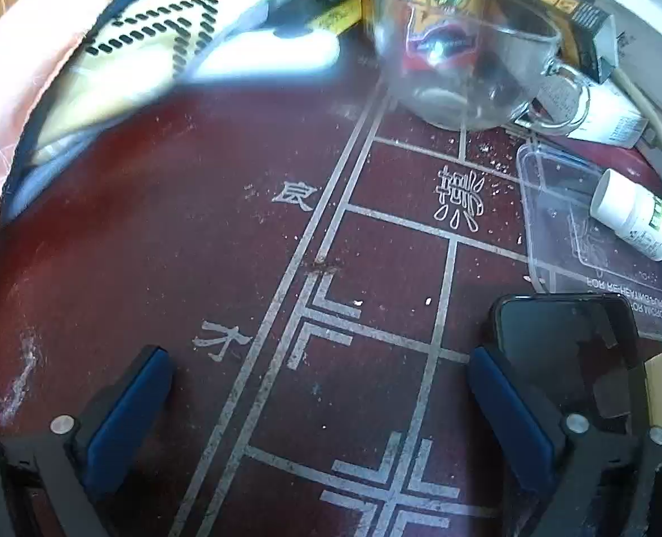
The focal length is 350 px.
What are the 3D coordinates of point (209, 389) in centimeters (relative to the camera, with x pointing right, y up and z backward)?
(-3.7, -3.8, -9.8)

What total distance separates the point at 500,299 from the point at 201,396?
10.6 cm

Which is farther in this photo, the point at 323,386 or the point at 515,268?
the point at 515,268

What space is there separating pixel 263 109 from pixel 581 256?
183 mm

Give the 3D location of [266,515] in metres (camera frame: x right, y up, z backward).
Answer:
(-0.017, -0.070, -0.079)

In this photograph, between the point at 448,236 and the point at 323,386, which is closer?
the point at 323,386

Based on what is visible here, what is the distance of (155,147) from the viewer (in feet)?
0.498

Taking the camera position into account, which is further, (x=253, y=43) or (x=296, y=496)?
(x=253, y=43)

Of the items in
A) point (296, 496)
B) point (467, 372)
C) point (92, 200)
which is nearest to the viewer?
point (296, 496)

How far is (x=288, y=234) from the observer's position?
0.432ft

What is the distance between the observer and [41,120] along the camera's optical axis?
0.333 feet

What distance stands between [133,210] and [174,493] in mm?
113

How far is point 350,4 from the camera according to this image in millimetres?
205

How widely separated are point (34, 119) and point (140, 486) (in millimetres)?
146

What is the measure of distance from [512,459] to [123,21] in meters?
0.230

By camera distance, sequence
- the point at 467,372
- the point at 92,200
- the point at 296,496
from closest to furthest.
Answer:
the point at 296,496
the point at 467,372
the point at 92,200

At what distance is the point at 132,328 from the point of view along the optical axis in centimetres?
10.5

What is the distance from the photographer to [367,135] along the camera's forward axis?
0.548 feet

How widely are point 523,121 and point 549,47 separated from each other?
9.0 cm

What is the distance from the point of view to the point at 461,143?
0.173 meters

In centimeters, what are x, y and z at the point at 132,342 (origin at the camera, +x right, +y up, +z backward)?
(-6.7, -2.6, -10.3)

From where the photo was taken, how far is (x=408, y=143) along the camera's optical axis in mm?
167

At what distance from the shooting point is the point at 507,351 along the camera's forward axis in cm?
10.2
